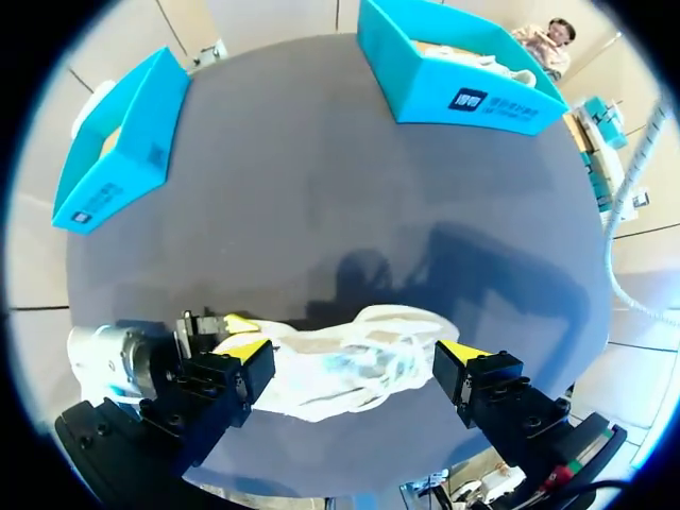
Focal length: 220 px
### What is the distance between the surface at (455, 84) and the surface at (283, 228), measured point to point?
313 mm.

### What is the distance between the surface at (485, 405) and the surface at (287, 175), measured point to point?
317 mm.

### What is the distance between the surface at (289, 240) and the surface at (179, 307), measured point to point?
209 mm.

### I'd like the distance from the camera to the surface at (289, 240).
280 mm.

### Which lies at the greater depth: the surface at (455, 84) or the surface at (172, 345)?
The surface at (172, 345).

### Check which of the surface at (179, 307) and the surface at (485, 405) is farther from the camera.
The surface at (179, 307).

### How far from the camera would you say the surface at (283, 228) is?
281 mm.

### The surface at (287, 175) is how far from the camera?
286 mm.

